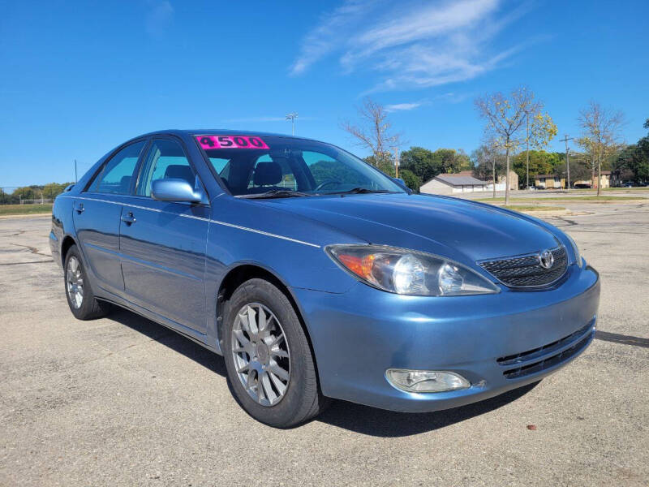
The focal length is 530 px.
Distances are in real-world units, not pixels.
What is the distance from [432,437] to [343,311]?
81 cm

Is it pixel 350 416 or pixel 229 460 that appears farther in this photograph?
pixel 350 416

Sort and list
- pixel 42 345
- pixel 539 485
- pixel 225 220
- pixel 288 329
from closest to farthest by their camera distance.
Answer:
pixel 539 485, pixel 288 329, pixel 225 220, pixel 42 345

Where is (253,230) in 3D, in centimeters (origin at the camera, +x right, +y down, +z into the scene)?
(-36, -6, 267)

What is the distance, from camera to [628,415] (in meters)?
2.66

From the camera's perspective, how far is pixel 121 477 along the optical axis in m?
2.20

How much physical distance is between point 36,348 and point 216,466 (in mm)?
2453

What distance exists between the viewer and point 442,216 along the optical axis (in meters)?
2.80

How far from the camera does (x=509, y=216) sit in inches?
124

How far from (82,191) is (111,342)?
1.46 metres

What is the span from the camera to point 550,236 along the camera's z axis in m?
2.92

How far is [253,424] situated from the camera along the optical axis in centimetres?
268

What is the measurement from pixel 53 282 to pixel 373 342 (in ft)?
20.1

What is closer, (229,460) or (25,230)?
(229,460)

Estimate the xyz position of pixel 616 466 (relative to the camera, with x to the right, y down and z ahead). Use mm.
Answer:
(1204, 919, 2184)

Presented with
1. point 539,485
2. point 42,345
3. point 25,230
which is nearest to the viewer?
point 539,485

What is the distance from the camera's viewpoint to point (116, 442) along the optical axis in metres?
2.50

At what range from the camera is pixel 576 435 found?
8.08 feet

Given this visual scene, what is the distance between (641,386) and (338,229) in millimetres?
2027

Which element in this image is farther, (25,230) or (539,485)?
(25,230)

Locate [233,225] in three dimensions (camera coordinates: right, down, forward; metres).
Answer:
(-0.48, -0.10, 2.80)

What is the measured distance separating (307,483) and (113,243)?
251 centimetres

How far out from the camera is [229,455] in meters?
2.36
